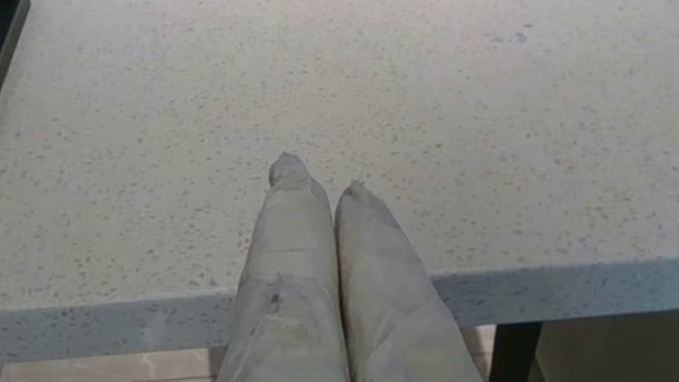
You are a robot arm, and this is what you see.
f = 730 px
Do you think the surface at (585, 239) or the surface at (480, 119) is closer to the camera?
surface at (585, 239)
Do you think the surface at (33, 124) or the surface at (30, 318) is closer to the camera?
surface at (30, 318)
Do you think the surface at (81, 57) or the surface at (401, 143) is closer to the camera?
surface at (401, 143)
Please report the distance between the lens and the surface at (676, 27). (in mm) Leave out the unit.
505
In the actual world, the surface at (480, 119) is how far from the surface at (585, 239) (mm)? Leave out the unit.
102
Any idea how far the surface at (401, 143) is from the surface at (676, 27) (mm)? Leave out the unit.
222
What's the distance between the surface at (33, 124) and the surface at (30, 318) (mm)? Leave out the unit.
140
